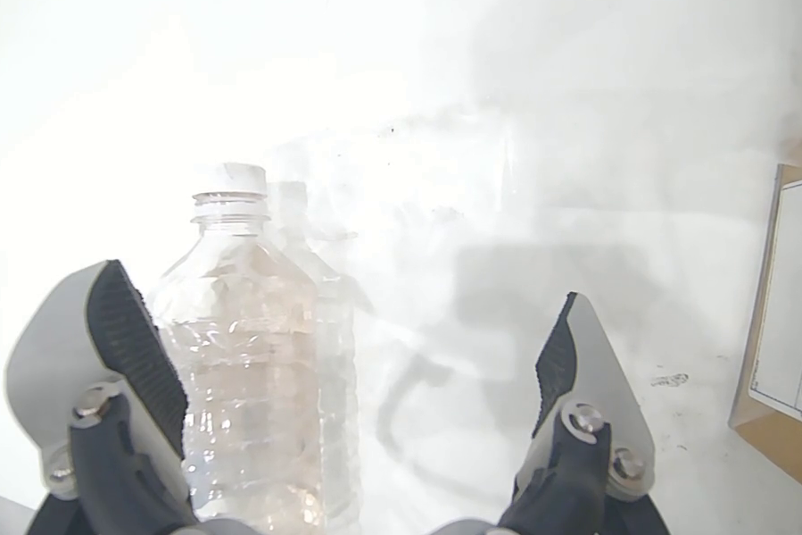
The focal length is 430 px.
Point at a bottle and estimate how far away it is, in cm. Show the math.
Position in the image: (334, 346)
Endpoints: (302, 183), (359, 518)
Apparent size = sqrt((359 - 302)**2 + (518 - 183)**2) = 340 px
True size ~ 16.3 cm
Depth = focal length * true size / apparent size = 430 * 16.3 / 340 = 20.6 cm
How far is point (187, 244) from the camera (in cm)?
21.7
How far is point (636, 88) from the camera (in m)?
0.16
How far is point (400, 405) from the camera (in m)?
0.20
